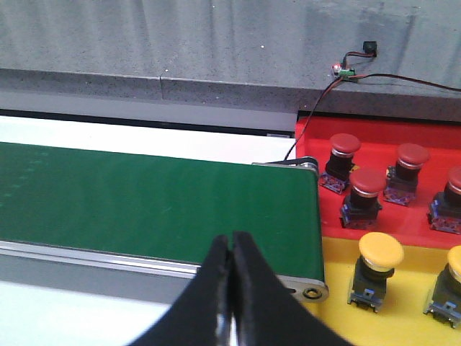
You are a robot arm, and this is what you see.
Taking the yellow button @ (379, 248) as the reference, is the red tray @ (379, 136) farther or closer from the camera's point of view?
farther
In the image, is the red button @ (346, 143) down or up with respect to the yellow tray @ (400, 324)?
up
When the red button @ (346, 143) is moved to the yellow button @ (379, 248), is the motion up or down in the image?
down
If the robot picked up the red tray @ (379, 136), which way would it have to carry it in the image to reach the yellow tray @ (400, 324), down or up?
down
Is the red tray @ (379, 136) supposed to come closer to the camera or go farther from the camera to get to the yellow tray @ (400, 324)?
closer
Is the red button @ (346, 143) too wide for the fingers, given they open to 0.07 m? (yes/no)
no
